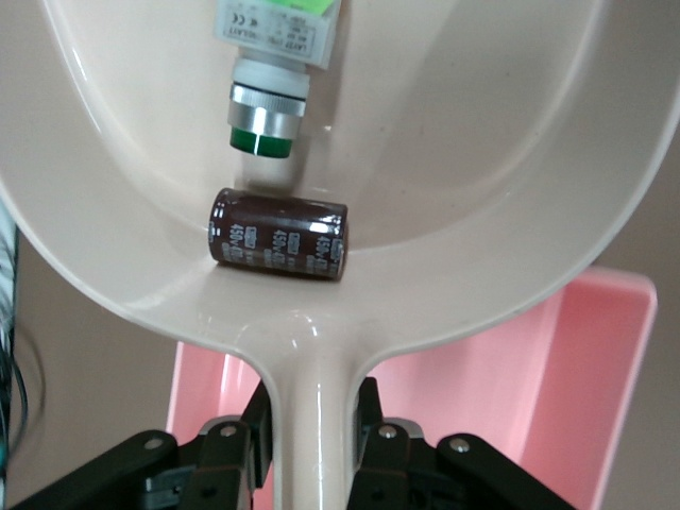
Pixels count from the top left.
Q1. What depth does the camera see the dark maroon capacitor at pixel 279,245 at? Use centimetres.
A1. Approx. 15.6 cm

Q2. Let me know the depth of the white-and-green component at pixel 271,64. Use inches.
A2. Approx. 5.7 in

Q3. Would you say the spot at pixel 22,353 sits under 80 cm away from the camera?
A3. Yes

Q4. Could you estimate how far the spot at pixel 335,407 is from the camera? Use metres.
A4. Approx. 0.127 m

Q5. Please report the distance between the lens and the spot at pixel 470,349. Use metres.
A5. Approx. 0.387 m

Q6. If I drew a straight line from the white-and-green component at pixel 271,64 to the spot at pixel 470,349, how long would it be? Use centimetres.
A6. Approx. 32.1 cm

